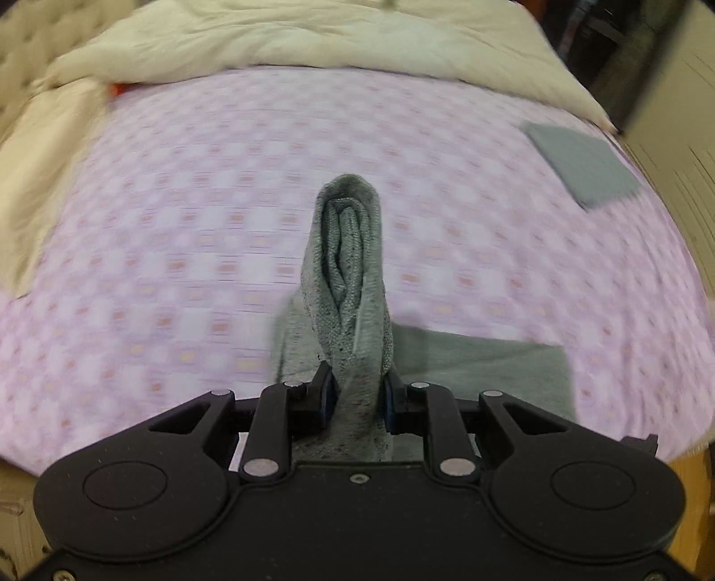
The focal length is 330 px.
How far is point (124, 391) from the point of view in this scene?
0.326 metres

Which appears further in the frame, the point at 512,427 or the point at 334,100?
the point at 334,100

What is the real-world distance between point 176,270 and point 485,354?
0.425 metres

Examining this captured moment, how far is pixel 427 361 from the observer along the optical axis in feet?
1.247

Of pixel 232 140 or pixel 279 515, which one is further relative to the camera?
pixel 232 140

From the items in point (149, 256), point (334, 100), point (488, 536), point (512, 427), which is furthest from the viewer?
point (334, 100)

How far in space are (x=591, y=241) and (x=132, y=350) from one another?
761mm

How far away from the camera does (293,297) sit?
398 millimetres

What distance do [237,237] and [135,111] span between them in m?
0.574

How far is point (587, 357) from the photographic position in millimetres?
408

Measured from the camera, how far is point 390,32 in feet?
2.307

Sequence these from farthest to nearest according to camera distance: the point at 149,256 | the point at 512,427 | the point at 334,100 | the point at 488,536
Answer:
the point at 334,100 → the point at 149,256 → the point at 512,427 → the point at 488,536

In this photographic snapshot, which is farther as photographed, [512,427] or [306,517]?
[512,427]

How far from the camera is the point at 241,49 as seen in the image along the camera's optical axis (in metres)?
0.655

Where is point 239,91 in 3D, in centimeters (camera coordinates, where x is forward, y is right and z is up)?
(62.1, -28.4, 46.9)

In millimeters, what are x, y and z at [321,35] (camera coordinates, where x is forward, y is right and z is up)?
(679, -113, 691)

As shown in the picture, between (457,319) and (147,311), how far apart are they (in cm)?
40.9

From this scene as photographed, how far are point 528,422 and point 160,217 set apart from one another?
1.782 feet

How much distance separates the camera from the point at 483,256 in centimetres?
46.5

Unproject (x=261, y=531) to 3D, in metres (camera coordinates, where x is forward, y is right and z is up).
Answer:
(0.044, -0.017, -0.039)

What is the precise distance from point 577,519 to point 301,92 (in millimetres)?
778

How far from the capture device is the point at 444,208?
0.496 m

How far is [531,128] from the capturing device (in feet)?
2.080
